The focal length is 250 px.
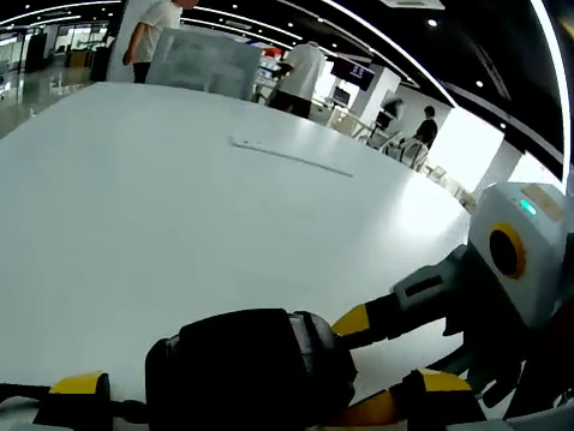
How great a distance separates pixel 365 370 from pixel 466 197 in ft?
16.461

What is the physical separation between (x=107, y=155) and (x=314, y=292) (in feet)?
0.934

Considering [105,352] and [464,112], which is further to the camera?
[464,112]

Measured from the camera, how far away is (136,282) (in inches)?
5.79

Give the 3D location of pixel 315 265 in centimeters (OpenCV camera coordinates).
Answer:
(2.8, 4.9, 24.3)

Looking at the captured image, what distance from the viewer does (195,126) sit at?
421 mm

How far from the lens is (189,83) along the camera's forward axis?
2.882 feet

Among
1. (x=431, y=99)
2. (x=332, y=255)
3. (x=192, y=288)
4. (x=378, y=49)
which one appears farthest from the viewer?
(x=431, y=99)

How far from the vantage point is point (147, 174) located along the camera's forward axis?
9.90 inches

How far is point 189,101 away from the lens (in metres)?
0.562

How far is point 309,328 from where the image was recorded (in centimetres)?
7.4

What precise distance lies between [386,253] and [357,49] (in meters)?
6.469

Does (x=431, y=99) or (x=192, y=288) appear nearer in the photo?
(x=192, y=288)

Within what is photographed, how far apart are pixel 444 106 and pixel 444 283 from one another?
635.6 cm

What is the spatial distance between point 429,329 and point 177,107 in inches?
23.71

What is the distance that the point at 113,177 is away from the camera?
0.224 meters

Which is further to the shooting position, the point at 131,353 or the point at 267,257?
the point at 267,257

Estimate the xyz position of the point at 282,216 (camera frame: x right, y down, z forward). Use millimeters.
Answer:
(-5, 1, 290)

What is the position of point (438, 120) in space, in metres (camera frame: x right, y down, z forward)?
(3.449, -2.269, 4.796)

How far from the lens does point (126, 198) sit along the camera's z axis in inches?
8.16

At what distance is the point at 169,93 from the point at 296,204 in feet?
1.742

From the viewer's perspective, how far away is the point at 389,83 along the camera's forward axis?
5.014 m

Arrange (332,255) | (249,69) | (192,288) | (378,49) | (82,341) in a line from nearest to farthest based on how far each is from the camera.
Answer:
(82,341) → (192,288) → (332,255) → (249,69) → (378,49)
